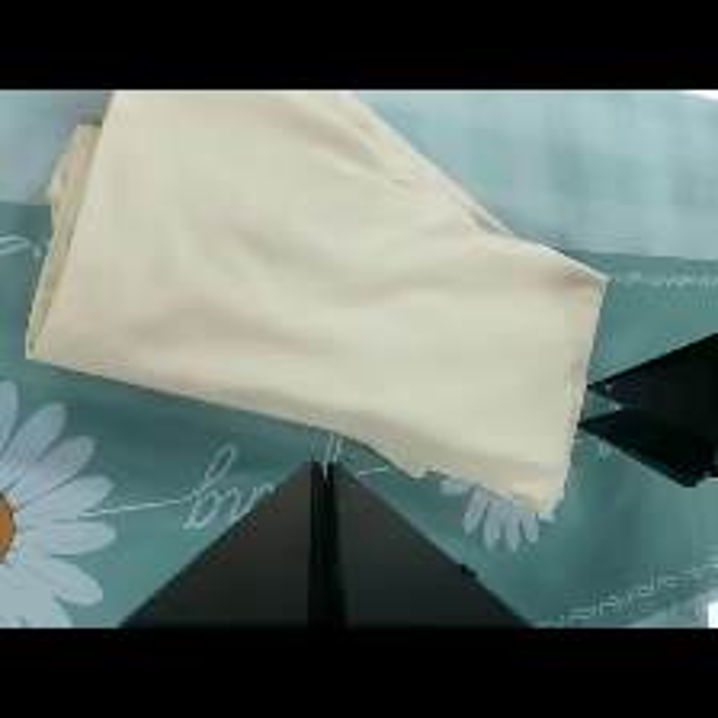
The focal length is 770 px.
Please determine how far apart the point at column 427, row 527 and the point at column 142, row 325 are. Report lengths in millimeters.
199 mm.

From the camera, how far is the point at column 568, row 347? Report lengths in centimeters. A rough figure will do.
48 cm.

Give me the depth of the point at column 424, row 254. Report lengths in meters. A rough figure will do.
0.43 m.

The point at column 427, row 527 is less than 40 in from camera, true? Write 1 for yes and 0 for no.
1

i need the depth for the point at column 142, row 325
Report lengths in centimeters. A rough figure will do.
34 cm.

